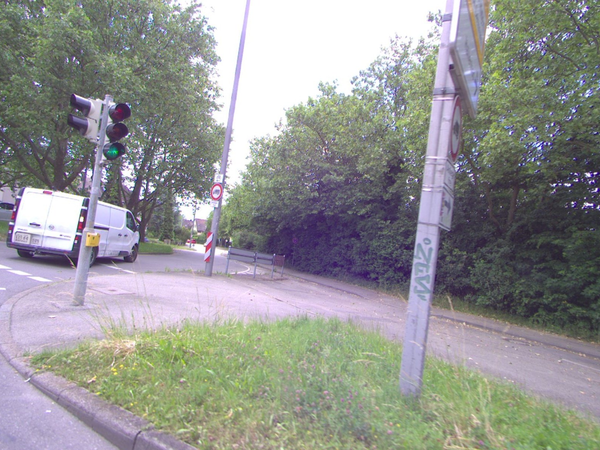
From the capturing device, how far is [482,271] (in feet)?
48.8

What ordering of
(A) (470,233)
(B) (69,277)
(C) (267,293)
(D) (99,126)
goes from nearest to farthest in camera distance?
(D) (99,126) < (B) (69,277) < (C) (267,293) < (A) (470,233)

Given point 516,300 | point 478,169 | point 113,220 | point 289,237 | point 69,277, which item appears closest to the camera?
point 69,277

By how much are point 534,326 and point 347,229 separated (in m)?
12.5

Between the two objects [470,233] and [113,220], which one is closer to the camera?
[113,220]

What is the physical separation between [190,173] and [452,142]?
26.5m

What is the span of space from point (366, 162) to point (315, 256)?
9336 mm

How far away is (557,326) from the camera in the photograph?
1216cm

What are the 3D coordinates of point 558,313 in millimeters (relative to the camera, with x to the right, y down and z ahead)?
(8756, 2884, 12077)

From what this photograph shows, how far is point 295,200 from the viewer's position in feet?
86.6

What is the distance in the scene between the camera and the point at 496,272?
14.2 meters

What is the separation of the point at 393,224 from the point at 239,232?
3832 centimetres

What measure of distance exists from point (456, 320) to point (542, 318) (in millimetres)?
3170

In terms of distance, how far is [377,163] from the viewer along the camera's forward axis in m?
17.5

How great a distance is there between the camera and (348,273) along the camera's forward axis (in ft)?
76.3

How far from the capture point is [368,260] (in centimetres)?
2130

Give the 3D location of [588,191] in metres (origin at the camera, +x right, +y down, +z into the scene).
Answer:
(11.55, -1.27, 14.35)

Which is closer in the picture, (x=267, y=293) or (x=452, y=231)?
(x=452, y=231)

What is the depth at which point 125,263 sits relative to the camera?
45.7ft

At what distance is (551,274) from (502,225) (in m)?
3.62

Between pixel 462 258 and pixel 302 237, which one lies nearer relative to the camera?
pixel 462 258

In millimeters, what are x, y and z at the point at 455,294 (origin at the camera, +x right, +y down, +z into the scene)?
(7612, 3282, 17675)

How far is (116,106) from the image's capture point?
5758 mm
